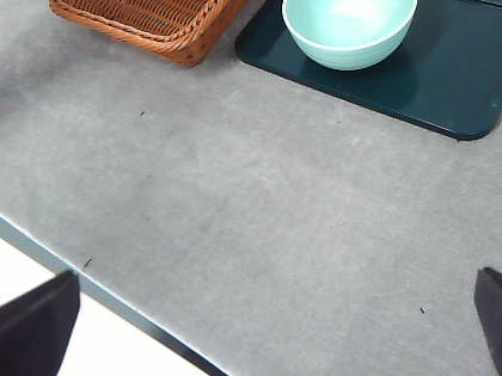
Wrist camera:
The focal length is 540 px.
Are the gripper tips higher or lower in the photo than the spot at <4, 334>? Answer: higher
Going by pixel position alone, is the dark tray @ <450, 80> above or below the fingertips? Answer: above
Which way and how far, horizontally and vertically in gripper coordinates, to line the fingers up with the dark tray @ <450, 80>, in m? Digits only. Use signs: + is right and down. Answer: 0.155, 0.040
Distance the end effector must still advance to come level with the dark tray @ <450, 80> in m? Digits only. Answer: 0.374
